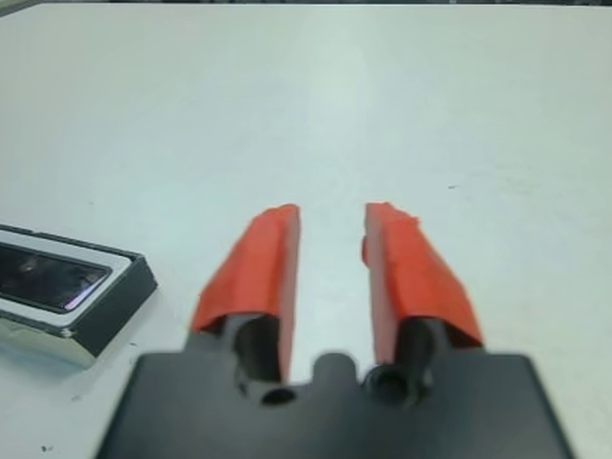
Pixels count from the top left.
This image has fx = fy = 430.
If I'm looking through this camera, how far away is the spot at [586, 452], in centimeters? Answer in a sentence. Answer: I'd estimate 12.4 centimetres.
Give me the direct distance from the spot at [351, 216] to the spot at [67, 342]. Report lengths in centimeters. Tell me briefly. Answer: 14.6 centimetres
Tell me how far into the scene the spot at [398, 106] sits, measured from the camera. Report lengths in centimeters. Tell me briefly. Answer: Estimated at 36.1 centimetres.
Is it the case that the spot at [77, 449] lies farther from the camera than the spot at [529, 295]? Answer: Nope
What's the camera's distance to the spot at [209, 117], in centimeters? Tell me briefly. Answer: Depth: 37.6 centimetres.
